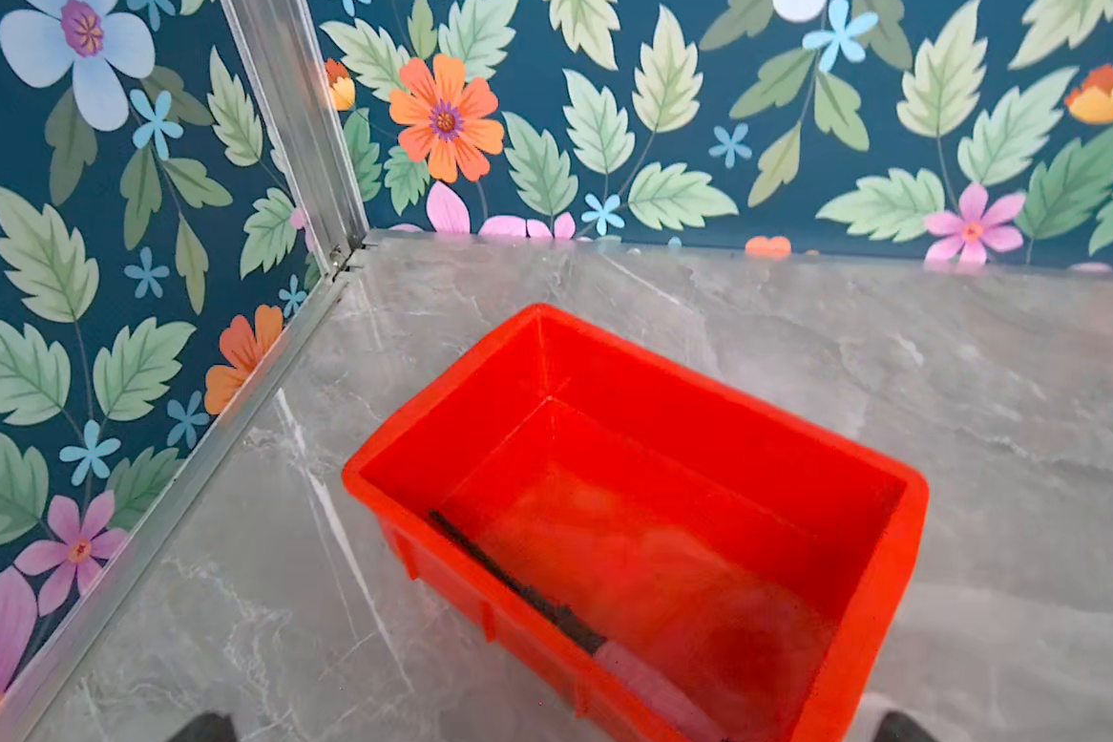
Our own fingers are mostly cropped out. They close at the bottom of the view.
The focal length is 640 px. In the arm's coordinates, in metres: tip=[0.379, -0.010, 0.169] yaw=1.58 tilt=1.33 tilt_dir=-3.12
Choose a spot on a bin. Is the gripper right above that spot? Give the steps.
Bin: at (666, 392)
Spot straight below the gripper: below the image
Offset right in the image ≈ 0.037 m
Offset up in the image ≈ 0.180 m
Image right, in the arm's axes = (cos(yaw), sin(yaw)) = (cos(1.58), sin(1.58)) = (-0.009, 1.000)
Image up, in the arm's axes = (-sin(yaw), cos(yaw)) = (-1.000, -0.009)
Move = offset right * image right + offset up * image up = 0.037 * (-0.009, 1.000) + 0.180 * (-1.000, -0.009) = (-0.180, 0.035) m
Goal = tip + move = (0.379, -0.010) + (-0.180, 0.035) = (0.199, 0.025) m
Distance to move = sqrt((-0.180)^2 + 0.035^2) = 0.183 m
Lined up (within 0.02 m)? 0.183 >= 0.02, so no
